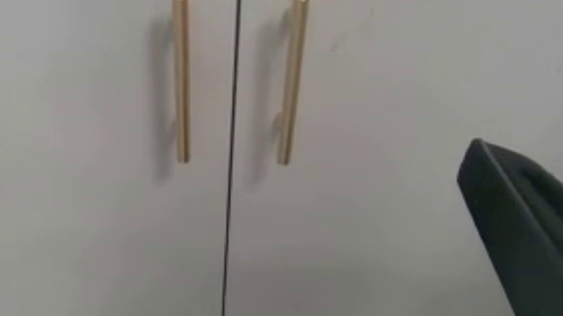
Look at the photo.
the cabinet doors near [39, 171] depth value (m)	0.529
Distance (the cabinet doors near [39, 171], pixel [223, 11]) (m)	0.208
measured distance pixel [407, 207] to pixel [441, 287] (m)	0.129
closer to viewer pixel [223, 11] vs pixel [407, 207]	pixel [223, 11]
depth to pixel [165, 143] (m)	0.524
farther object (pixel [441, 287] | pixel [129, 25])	pixel [441, 287]
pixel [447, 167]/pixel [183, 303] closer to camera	pixel [447, 167]
